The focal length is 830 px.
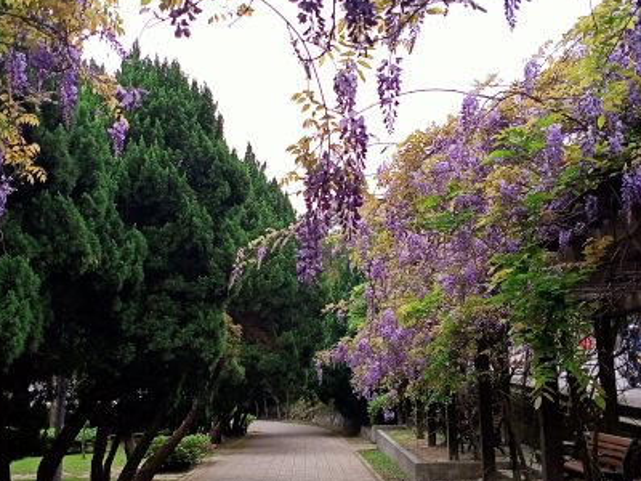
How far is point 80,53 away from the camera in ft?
18.5

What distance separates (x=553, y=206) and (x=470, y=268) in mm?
2773

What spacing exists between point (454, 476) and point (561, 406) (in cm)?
632

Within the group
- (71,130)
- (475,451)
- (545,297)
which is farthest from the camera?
(475,451)

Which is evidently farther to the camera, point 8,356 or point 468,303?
point 468,303

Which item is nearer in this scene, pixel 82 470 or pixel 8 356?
pixel 8 356

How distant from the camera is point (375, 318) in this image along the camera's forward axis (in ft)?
40.6

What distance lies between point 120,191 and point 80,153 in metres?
2.97

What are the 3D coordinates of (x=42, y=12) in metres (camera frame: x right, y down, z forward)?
(-1.79, -1.47, 5.25)

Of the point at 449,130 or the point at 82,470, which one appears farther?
the point at 82,470

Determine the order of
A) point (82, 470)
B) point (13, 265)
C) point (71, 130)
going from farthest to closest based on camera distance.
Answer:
point (82, 470), point (71, 130), point (13, 265)

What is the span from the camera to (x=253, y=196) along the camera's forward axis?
24.1 meters

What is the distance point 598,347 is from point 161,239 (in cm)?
673

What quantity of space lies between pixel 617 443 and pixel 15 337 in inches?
297

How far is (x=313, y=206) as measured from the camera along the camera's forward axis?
14.9 ft

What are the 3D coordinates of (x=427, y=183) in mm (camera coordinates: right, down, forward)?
(1108, -592, 8655)

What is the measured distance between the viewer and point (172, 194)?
13.0m

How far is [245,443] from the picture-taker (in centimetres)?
3383

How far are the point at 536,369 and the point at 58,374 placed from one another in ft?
20.0

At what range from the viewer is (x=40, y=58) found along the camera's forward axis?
550cm

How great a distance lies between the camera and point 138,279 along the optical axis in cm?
1097

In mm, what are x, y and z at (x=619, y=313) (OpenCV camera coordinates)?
(2951, 722, 8265)

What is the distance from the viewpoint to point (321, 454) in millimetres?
26718
